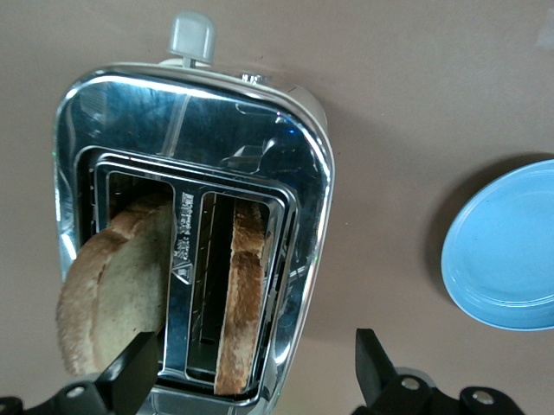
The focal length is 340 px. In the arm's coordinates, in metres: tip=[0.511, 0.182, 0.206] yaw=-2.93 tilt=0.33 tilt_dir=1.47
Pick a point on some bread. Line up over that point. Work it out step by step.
Bread: pixel (245, 290)
Where the gripper would land: (259, 333)
Gap right in the image ≈ -0.007 m
Gap up in the image ≈ 0.023 m
Image right, in the arm's axes = (cos(yaw), sin(yaw)) = (cos(-2.93), sin(-2.93)) = (-0.978, -0.210)
Image up, in the arm's axes = (-sin(yaw), cos(yaw)) = (0.210, -0.978)
Move = gap right * image right + gap up * image up = -0.007 * (-0.978, -0.210) + 0.023 * (0.210, -0.978) = (0.012, -0.021) m
New position = tip + move = (0.511, 0.182) + (0.012, -0.021) = (0.523, 0.161) m
Distance to move = sqrt(0.012^2 + (-0.021)^2) = 0.024 m
Lined up before the move (within 0.02 m)? 0.024 >= 0.02, so no
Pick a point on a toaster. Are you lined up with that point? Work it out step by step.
Toaster: pixel (202, 133)
Where the gripper would land: (259, 333)
Gap right in the image ≈ -0.029 m
Gap up in the image ≈ 0.093 m
Image right, in the arm's axes = (cos(yaw), sin(yaw)) = (cos(-2.93), sin(-2.93)) = (-0.978, -0.210)
Image up, in the arm's axes = (-sin(yaw), cos(yaw)) = (0.210, -0.978)
Move = gap right * image right + gap up * image up = -0.029 * (-0.978, -0.210) + 0.093 * (0.210, -0.978) = (0.048, -0.085) m
New position = tip + move = (0.511, 0.182) + (0.048, -0.085) = (0.559, 0.097) m
Distance to move = sqrt(0.048^2 + (-0.085)^2) = 0.098 m
Lined up (within 0.02 m)? 0.098 >= 0.02, so no
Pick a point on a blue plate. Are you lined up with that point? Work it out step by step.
Blue plate: pixel (499, 242)
Where the gripper would land: (259, 333)
Gap right in the image ≈ 0.223 m
Gap up in the image ≈ -0.052 m (measured parallel to the ground, though from here the point appears above the landing spot)
Image right, in the arm's axes = (cos(yaw), sin(yaw)) = (cos(-2.93), sin(-2.93)) = (-0.978, -0.210)
Image up, in the arm's axes = (-sin(yaw), cos(yaw)) = (0.210, -0.978)
Move = gap right * image right + gap up * image up = 0.223 * (-0.978, -0.210) + (-0.052) * (0.210, -0.978) = (-0.229, 0.004) m
New position = tip + move = (0.511, 0.182) + (-0.229, 0.004) = (0.282, 0.186) m
Distance to move = sqrt((-0.229)^2 + 0.004^2) = 0.229 m
Lined up (within 0.02 m)? 0.229 >= 0.02, so no
